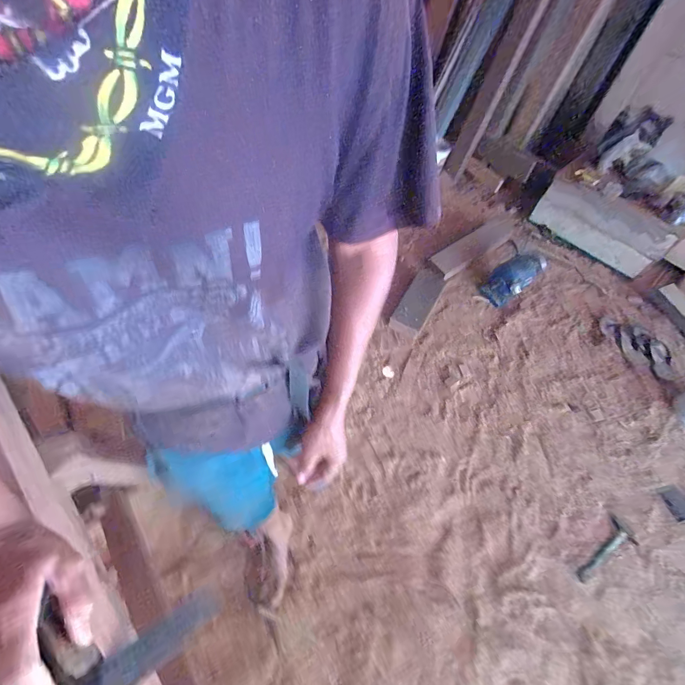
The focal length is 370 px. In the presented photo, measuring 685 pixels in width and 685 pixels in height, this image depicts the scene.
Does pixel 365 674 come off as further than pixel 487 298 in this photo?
No

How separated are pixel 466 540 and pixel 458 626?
213mm

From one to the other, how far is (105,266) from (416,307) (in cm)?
136.8

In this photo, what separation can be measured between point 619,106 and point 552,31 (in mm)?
388

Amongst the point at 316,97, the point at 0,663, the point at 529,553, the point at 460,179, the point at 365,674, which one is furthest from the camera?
the point at 460,179

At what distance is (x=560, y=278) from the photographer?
176.4 cm

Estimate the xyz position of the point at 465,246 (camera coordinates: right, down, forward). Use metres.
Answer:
(0.542, -0.421, 1.610)

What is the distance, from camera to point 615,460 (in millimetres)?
1179

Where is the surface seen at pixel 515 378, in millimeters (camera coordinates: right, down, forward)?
(645, 133, 1366)

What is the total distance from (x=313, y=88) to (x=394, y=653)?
48.35 inches

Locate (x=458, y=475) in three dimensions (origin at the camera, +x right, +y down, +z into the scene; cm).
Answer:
(37.8, 43.5, 119.3)

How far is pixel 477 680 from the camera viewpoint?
0.936 m

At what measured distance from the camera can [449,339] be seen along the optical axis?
1.441 meters

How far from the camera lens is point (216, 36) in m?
0.153

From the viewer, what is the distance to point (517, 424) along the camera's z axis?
127.5 centimetres

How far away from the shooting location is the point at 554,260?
1.801 meters

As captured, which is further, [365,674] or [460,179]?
[460,179]

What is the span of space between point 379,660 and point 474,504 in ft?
1.611

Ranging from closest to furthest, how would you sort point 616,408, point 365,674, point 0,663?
point 0,663 → point 365,674 → point 616,408

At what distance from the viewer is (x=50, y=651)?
0.293m

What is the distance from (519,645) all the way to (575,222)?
1559 millimetres

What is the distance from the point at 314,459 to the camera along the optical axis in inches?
20.67

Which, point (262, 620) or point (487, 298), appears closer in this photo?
point (262, 620)
